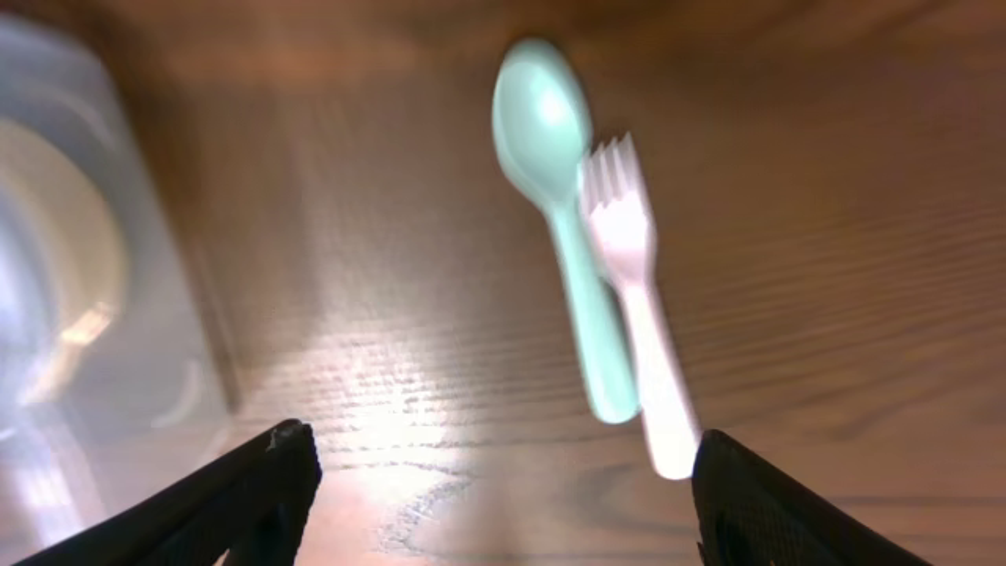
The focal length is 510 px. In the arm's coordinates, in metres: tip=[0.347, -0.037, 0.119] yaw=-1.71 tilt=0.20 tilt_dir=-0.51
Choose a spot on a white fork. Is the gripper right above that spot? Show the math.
White fork: at (616, 213)
Spot straight below the gripper: (479, 290)
Error right in the image ≈ 0.057 m
Error up in the image ≈ 0.033 m
Image right, in the arm's axes = (cos(yaw), sin(yaw)) = (cos(-1.71), sin(-1.71)) = (-0.139, -0.990)
Image up, in the arm's axes = (-sin(yaw), cos(yaw)) = (0.990, -0.139)
Move = error right * image right + error up * image up = 0.057 * (-0.139, -0.990) + 0.033 * (0.990, -0.139) = (0.025, -0.061) m
Goal = tip + move = (0.347, -0.037) + (0.025, -0.061) = (0.372, -0.098) m
Distance to move = sqrt(0.025^2 + (-0.061)^2) = 0.066 m
Lined up (within 0.02 m)? 0.066 >= 0.02, so no
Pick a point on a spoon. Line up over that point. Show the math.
Spoon: at (539, 107)
Spot straight below the gripper: (479, 290)
Error right in the image ≈ 0.023 m
Error up in the image ≈ 0.074 m
Image right, in the arm's axes = (cos(yaw), sin(yaw)) = (cos(-1.71), sin(-1.71)) = (-0.139, -0.990)
Image up, in the arm's axes = (-sin(yaw), cos(yaw)) = (0.990, -0.139)
Move = error right * image right + error up * image up = 0.023 * (-0.139, -0.990) + 0.074 * (0.990, -0.139) = (0.070, -0.033) m
Goal = tip + move = (0.347, -0.037) + (0.070, -0.033) = (0.417, -0.070) m
Distance to move = sqrt(0.070^2 + (-0.033)^2) = 0.077 m
Lined up already (within 0.02 m)? 0.077 >= 0.02, so no
